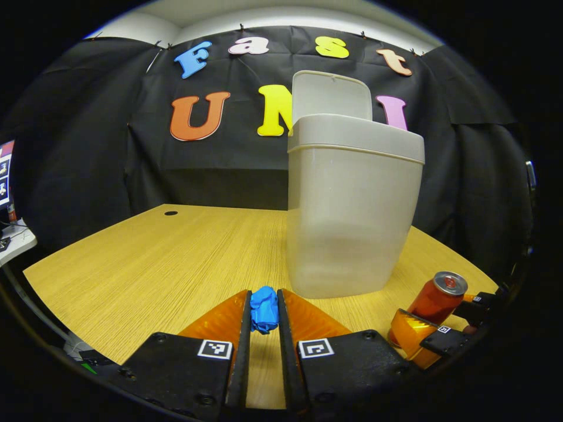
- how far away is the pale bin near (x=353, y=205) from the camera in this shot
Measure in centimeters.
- 21.2 cm
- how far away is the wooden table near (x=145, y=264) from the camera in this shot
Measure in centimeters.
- 28.8 cm
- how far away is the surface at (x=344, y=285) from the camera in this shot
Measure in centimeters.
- 26.0 cm
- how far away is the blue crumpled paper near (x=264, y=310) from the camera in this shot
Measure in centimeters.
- 10.7 cm
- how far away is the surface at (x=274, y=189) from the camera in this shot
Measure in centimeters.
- 72.4 cm
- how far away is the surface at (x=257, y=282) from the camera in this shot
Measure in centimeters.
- 29.5 cm
